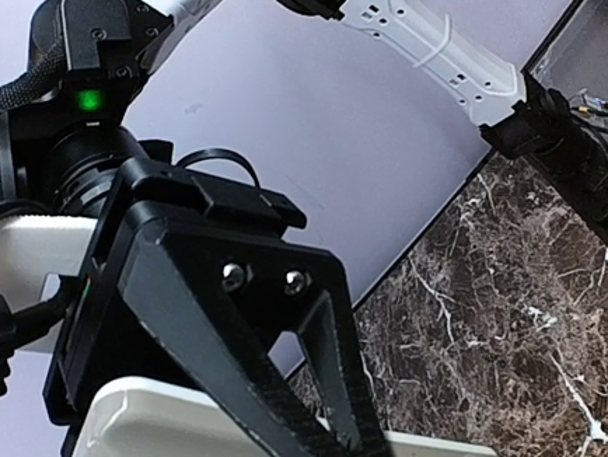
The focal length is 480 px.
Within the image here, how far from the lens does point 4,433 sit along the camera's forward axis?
0.623m

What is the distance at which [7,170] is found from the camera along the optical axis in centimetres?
16.2

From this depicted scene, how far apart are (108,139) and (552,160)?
18.59 inches

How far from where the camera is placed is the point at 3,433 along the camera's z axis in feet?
2.038

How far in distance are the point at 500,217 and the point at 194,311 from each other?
580 mm

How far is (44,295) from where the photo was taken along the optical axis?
12.3 centimetres

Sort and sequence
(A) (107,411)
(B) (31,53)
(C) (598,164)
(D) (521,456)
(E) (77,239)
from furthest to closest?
1. (C) (598,164)
2. (D) (521,456)
3. (B) (31,53)
4. (E) (77,239)
5. (A) (107,411)

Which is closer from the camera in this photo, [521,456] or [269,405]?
[269,405]

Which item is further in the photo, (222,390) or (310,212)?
(310,212)

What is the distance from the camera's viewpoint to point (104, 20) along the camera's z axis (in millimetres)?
192

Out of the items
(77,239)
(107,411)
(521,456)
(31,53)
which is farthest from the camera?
(521,456)

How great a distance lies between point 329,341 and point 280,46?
23.04 inches

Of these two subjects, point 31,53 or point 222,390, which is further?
point 31,53

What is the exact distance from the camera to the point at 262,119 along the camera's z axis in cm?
69.5

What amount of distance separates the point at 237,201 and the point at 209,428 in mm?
64

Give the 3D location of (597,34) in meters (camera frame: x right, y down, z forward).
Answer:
(0.412, -0.278, 0.555)

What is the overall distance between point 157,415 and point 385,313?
67.3cm

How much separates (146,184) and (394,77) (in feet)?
2.034

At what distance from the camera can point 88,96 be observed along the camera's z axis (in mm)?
191

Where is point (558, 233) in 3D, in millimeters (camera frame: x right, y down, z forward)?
(296, 0, 507)

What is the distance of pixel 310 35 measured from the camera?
630 mm

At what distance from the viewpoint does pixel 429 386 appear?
580 mm

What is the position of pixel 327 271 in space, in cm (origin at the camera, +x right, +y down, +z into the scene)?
(0.6, 1.2, 13.3)
